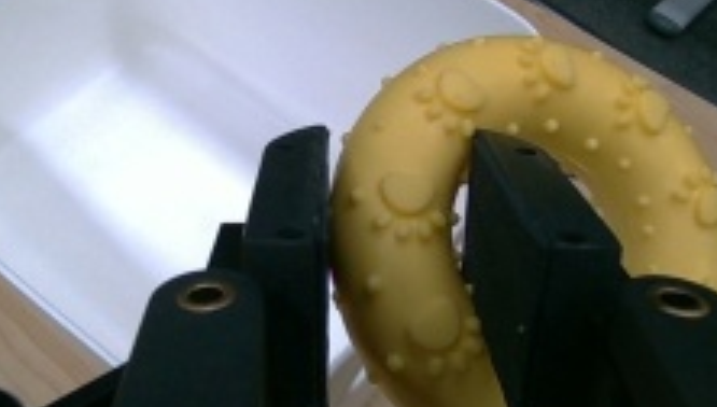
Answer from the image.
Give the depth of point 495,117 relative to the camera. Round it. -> Roughly 4 inches.
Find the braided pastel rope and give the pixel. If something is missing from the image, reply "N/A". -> N/A
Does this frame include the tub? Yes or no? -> Yes
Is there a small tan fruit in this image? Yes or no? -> No
